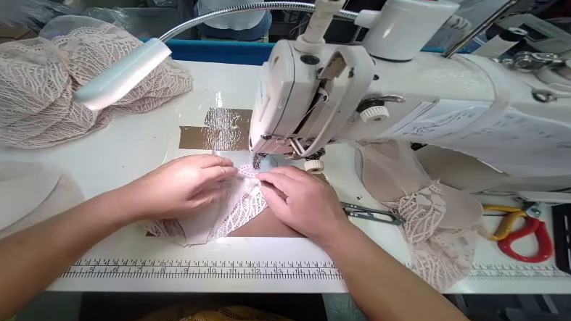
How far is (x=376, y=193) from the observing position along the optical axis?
0.367 meters

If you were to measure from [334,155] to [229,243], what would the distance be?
0.804 feet

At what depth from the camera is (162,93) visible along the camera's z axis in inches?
13.65

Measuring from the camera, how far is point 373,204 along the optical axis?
1.190 feet

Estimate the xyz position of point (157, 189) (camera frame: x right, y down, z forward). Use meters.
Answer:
(-0.125, 0.038, 0.199)

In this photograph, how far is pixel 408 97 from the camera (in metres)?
0.177

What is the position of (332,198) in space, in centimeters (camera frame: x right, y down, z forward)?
(5.2, 6.0, 28.2)

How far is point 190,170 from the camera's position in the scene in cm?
22.8

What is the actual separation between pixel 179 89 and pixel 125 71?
29.0 centimetres

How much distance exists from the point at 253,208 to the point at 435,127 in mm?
219

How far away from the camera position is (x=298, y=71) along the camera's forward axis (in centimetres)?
15.4

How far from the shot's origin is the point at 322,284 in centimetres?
27.2

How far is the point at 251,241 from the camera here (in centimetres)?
27.8

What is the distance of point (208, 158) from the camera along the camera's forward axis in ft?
0.874

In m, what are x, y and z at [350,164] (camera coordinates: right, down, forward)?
(0.098, 0.008, 0.395)

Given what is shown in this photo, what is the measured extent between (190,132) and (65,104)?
0.179m
